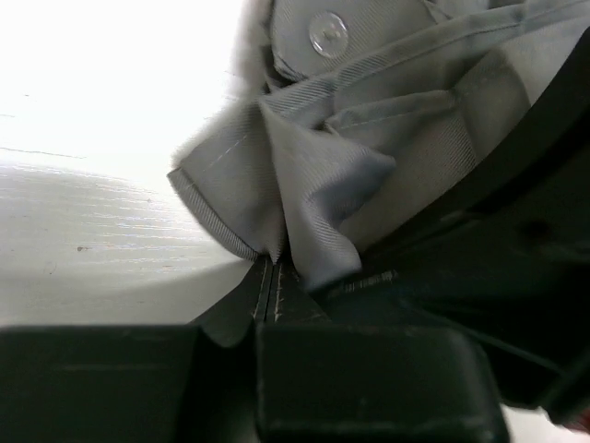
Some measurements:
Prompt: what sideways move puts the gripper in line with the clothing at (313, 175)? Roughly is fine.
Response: right 14 mm

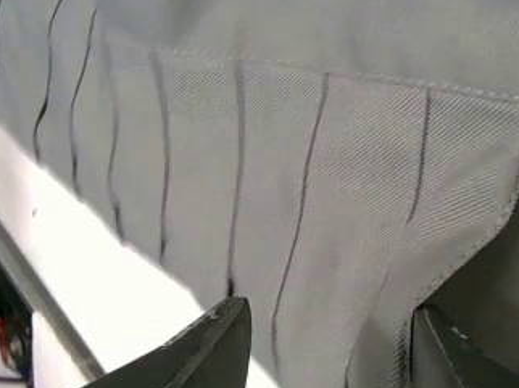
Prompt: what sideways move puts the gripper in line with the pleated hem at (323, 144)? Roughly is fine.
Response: left 4 mm

